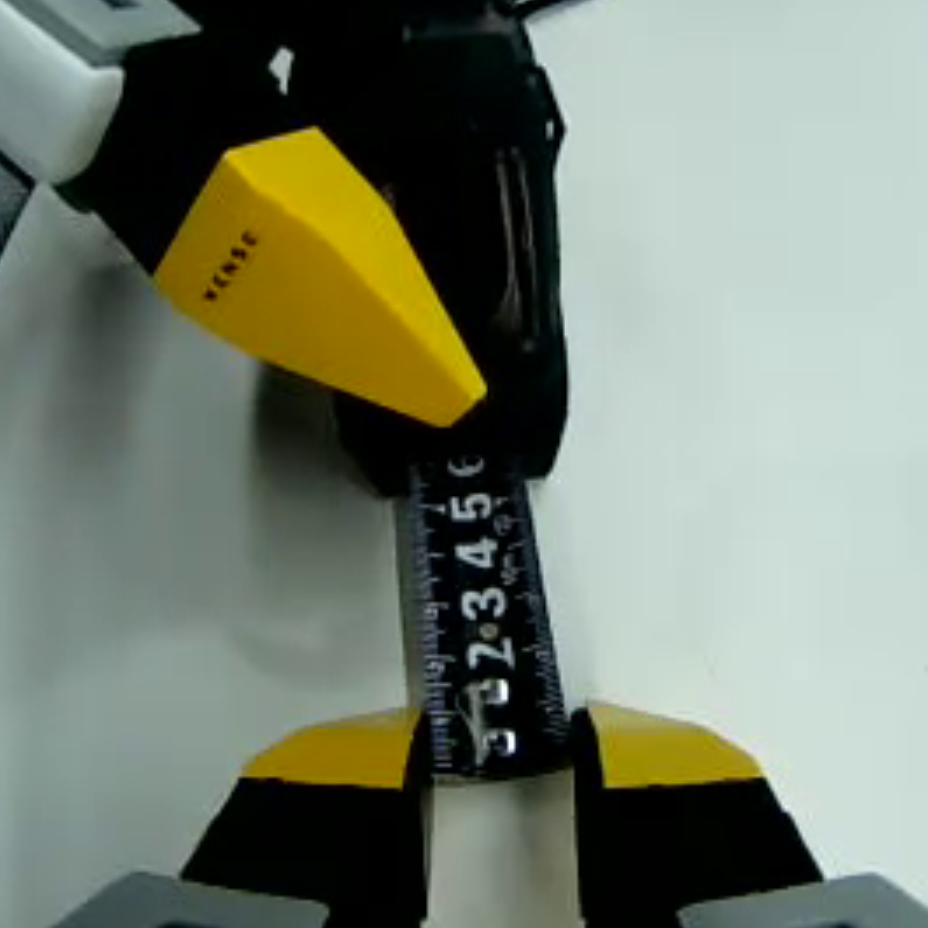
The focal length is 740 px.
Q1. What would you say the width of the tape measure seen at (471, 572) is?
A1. 2.3 centimetres

